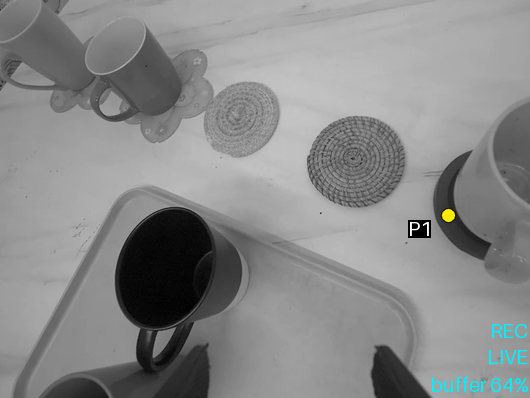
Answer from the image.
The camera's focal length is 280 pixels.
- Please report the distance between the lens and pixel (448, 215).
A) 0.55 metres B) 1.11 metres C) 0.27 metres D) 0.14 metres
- C
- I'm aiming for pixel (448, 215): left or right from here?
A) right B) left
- A
